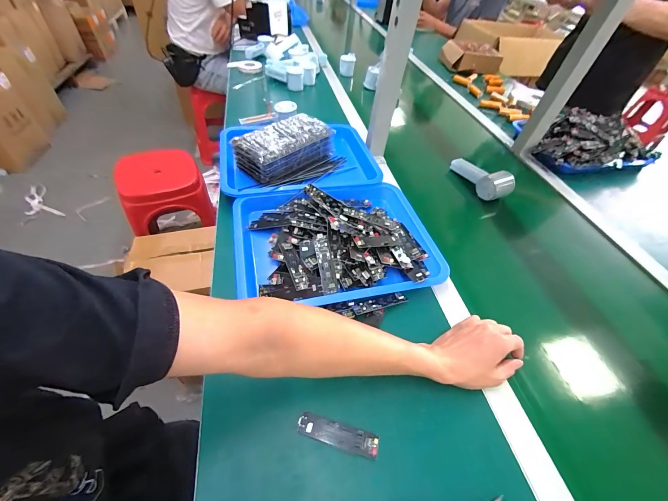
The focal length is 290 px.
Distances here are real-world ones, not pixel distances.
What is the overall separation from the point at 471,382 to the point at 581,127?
0.810 meters

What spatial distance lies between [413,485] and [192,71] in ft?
6.135

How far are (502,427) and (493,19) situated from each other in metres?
2.204

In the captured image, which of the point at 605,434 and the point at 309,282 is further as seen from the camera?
the point at 605,434

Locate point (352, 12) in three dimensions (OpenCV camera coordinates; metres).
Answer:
(0.133, -1.742, 2.108)

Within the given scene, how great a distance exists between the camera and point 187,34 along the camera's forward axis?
1434mm

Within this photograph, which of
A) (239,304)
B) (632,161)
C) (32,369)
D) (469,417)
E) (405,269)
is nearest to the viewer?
(32,369)

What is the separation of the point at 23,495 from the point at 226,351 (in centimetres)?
17.2

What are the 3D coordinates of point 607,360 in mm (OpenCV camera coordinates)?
(776, 311, 819)

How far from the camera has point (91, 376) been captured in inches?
7.42

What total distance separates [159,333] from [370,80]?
3.681 ft

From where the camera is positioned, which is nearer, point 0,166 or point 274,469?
point 274,469

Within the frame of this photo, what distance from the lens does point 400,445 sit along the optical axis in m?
0.329

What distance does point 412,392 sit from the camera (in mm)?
364

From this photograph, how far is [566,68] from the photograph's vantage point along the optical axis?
2.241 ft

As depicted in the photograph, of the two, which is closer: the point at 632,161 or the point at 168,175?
the point at 632,161

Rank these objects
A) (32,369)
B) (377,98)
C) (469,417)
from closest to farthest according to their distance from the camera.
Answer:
1. (32,369)
2. (469,417)
3. (377,98)

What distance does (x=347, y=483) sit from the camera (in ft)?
0.990

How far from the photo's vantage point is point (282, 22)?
1.296 metres

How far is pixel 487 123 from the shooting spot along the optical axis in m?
1.000

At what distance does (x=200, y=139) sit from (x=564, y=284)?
1.990 meters

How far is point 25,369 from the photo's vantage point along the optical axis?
166 mm

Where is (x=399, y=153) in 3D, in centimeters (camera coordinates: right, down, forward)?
(30.1, -44.5, 132.9)
